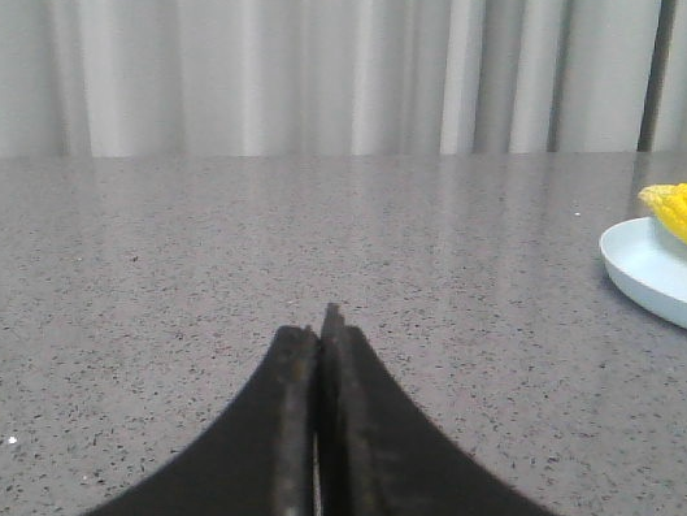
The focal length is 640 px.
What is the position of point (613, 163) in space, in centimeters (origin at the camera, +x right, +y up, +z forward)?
(30.5, 10.8, 73.0)

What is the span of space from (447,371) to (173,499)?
0.263m

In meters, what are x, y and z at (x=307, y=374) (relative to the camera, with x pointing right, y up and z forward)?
(-0.006, -0.018, 0.098)

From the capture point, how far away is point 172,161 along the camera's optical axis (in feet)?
2.361

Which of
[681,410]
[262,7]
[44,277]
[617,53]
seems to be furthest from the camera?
[617,53]

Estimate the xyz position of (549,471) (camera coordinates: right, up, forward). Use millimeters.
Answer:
(79, -81, 254)

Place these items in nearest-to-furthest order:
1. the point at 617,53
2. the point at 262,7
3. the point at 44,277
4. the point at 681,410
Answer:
1. the point at 681,410
2. the point at 44,277
3. the point at 262,7
4. the point at 617,53

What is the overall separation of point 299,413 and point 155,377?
240 millimetres

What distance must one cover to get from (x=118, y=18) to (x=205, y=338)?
49.0cm

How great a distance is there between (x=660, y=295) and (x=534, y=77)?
1.532 ft

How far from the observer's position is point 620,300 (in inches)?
15.53

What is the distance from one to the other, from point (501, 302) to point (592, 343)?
2.37 inches

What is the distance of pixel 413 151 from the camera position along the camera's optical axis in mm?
781

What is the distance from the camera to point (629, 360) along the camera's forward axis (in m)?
0.331

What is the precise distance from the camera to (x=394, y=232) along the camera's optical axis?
1.651ft

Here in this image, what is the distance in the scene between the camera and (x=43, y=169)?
2.214 ft

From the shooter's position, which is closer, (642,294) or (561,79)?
(642,294)

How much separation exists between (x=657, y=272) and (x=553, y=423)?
0.196 meters

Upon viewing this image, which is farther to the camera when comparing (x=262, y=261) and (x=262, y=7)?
(x=262, y=7)

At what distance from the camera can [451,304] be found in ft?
1.264

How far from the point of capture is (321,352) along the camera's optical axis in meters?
0.116

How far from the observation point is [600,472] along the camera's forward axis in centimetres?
25.4

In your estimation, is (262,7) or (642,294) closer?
(642,294)
